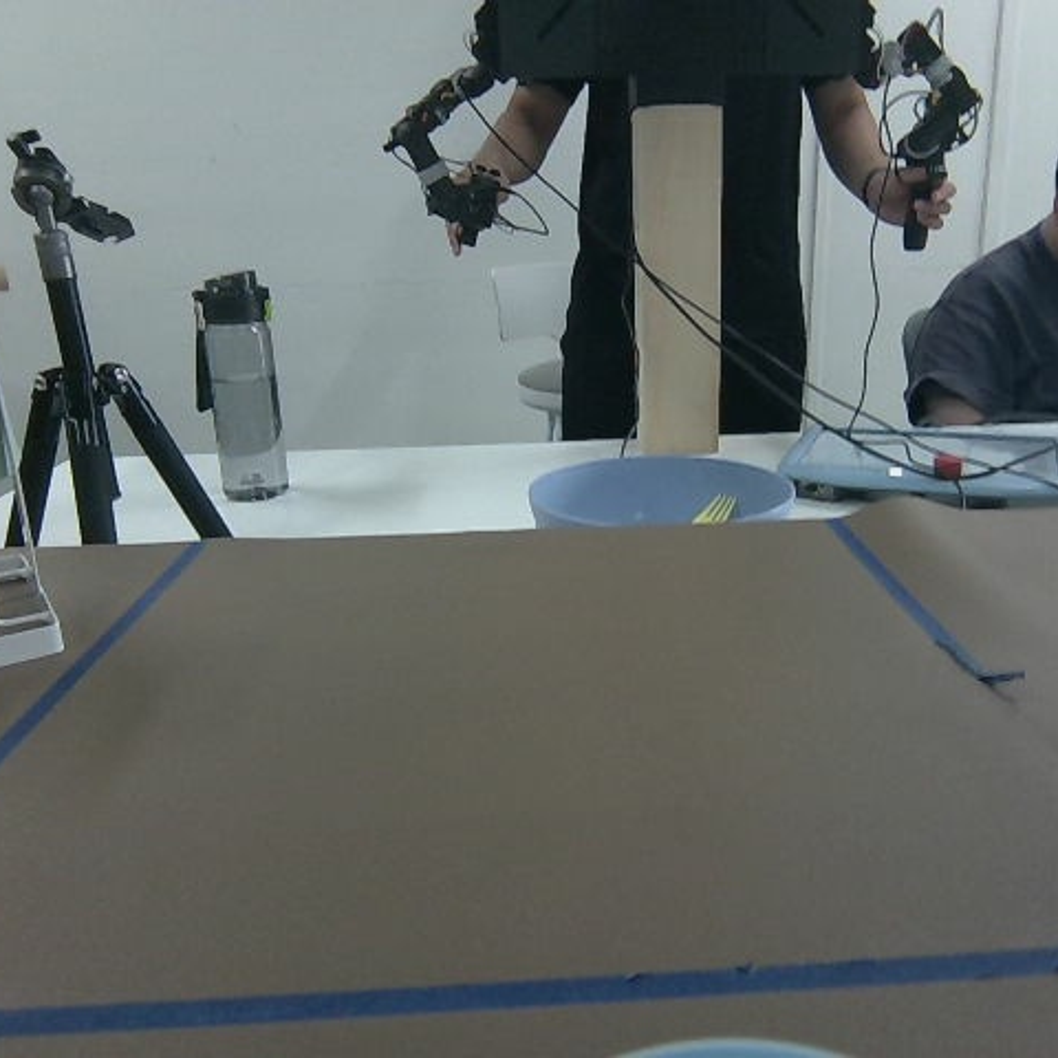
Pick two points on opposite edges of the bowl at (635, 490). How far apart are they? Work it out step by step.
Actual span: about 19.6 cm
Edges: (530, 491), (792, 491)
Apparent span = 792 - 530 = 262 px
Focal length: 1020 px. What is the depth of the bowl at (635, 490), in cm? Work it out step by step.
Distance from the camera = focal length * actual span / apparent span = 1020 * 19.6 / 262 = 76.3 cm
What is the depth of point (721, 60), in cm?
111.5
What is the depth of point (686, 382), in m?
1.213
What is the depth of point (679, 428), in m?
1.231
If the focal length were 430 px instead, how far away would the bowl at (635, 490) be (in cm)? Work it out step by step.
Distance from the camera = focal length * actual span / apparent span = 430 * 19.6 / 262 = 32.2 cm
